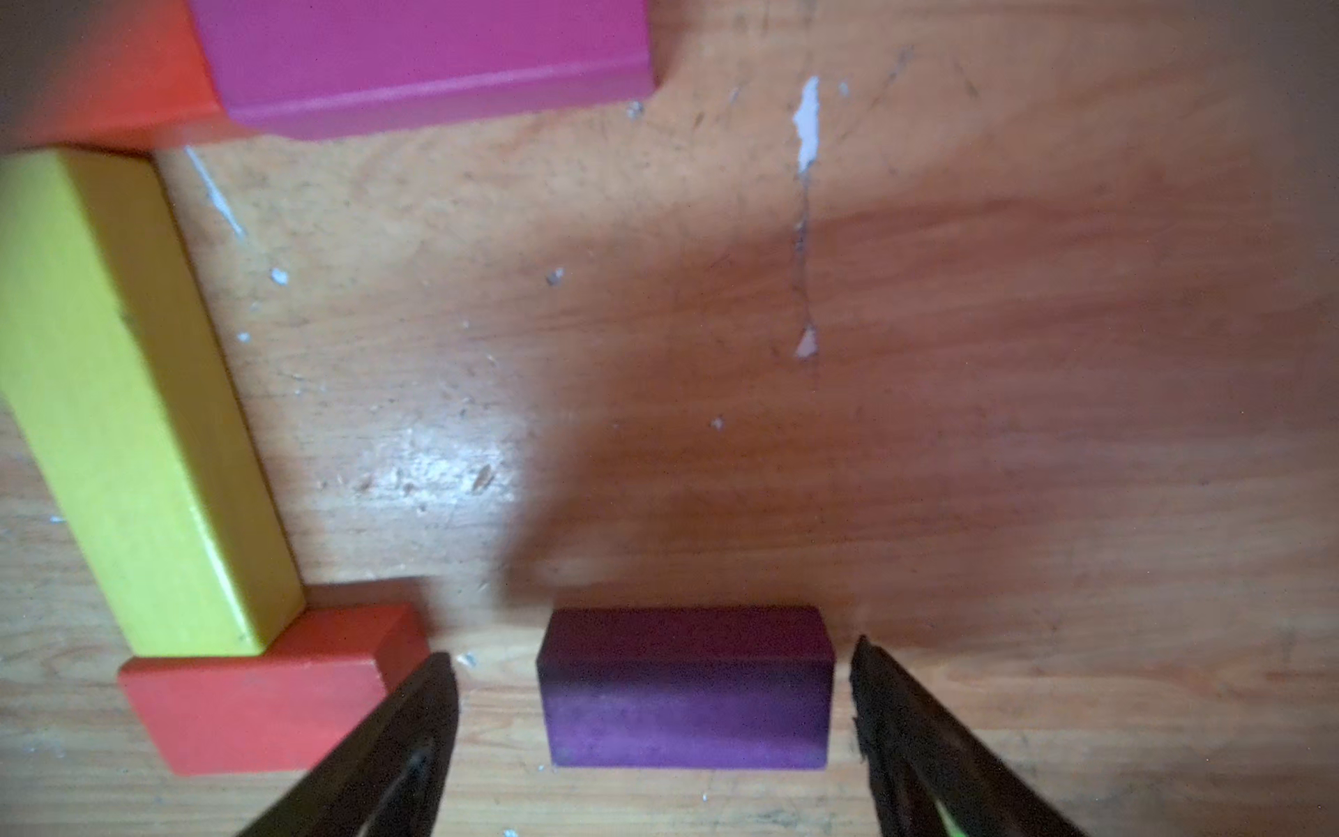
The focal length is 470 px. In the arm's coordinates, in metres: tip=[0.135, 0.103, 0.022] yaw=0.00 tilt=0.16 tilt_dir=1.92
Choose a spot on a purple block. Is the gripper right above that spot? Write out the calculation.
Purple block: at (684, 696)
Going straight down, the gripper lands at: (659, 677)
Error right in the image ≈ 0.005 m
Error up in the image ≈ -0.001 m
Image right, in the arm's axes = (cos(yaw), sin(yaw)) = (cos(0.00), sin(0.00)) = (1.000, 0.000)
Image up, in the arm's axes = (-sin(yaw), cos(yaw)) = (0.000, 1.000)
Move = error right * image right + error up * image up = 0.005 * (1.000, 0.000) + (-0.001) * (0.000, 1.000) = (0.005, -0.001) m
Target = tip + move = (0.135, 0.103) + (0.005, -0.001) = (0.140, 0.102) m
Distance to move = sqrt(0.005^2 + (-0.001)^2) = 0.005 m
Lined up (within 0.02 m)? 0.005 < 0.02, so yes
